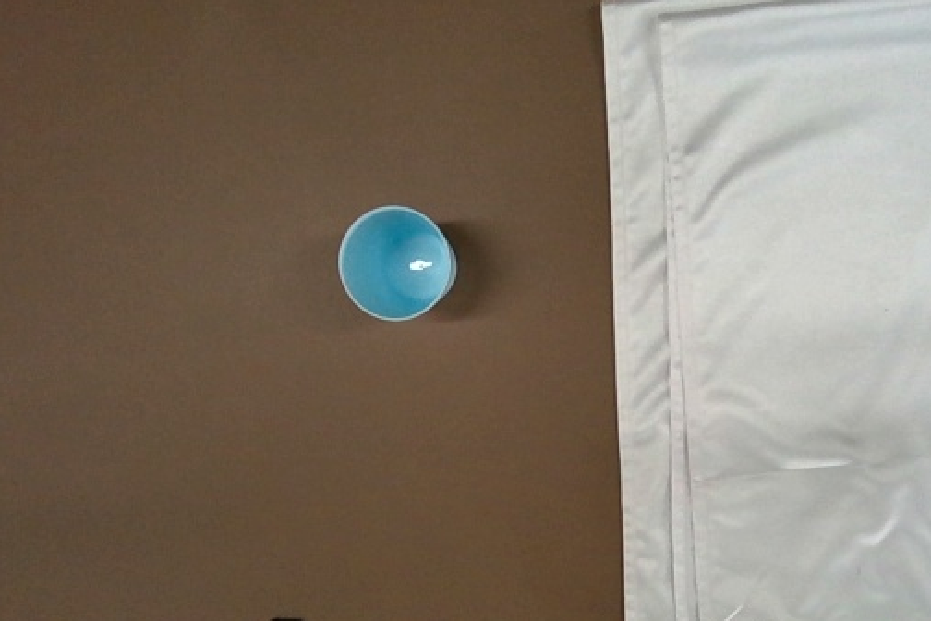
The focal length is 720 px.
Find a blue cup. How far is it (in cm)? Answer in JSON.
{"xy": [398, 265], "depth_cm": 56.0}
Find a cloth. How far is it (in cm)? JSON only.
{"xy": [882, 191], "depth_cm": 54.4}
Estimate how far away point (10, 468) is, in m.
0.592
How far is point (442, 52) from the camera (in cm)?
54.0
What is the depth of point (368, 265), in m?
0.533
